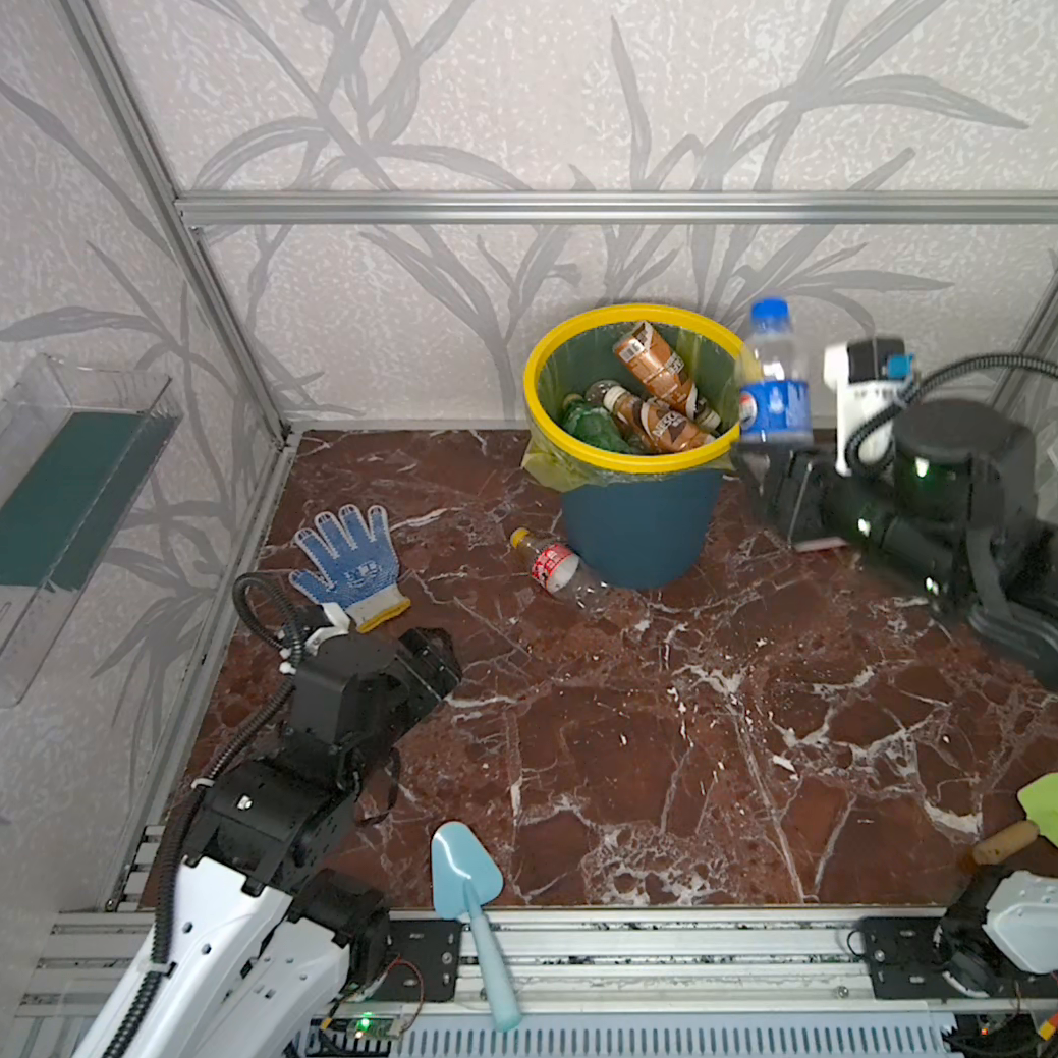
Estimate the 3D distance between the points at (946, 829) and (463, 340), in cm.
91.8
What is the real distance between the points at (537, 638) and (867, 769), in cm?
43.5
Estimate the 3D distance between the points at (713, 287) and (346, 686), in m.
0.794
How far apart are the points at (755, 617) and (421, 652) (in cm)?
50.5
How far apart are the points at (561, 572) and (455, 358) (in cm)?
39.7
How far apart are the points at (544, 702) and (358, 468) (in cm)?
50.4
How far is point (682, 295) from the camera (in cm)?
109.8
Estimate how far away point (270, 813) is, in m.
0.497
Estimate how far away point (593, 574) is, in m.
1.037
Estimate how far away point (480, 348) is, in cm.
117.0
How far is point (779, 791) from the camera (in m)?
0.864
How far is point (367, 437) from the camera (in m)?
1.234
